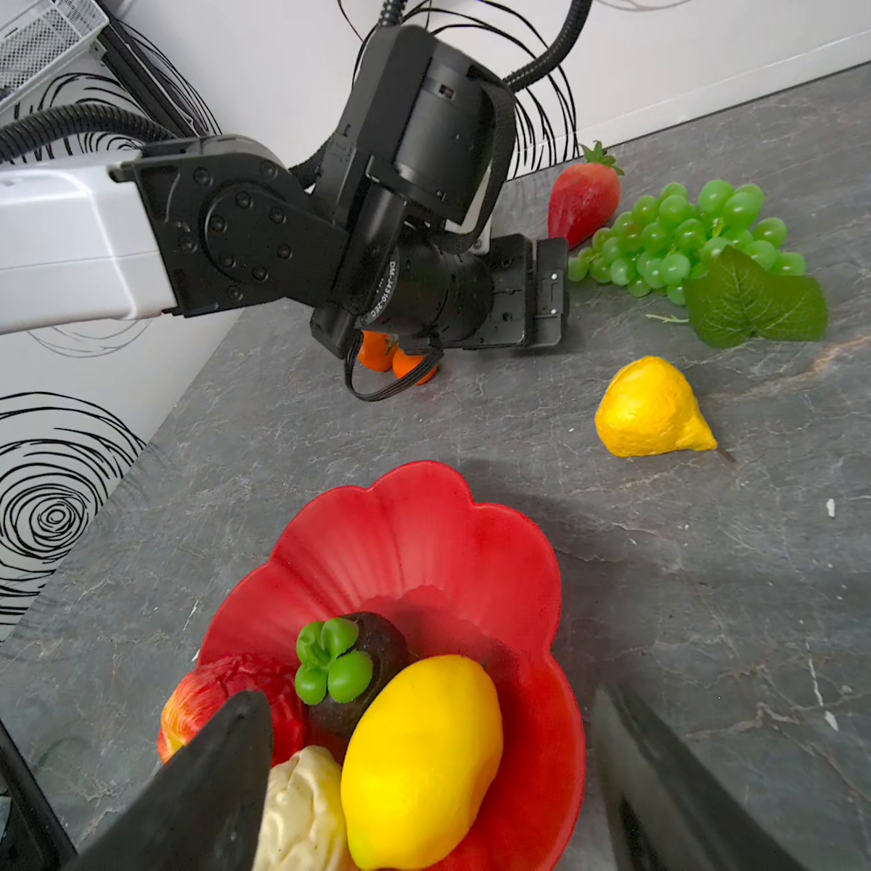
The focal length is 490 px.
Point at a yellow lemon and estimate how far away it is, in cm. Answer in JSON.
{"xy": [423, 757], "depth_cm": 20.0}
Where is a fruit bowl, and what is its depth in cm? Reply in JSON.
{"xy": [398, 549], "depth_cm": 33.3}
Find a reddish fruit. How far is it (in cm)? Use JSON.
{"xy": [587, 186], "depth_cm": 41.9}
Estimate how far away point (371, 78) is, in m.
0.216
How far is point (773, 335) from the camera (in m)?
0.287
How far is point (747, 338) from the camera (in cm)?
30.4
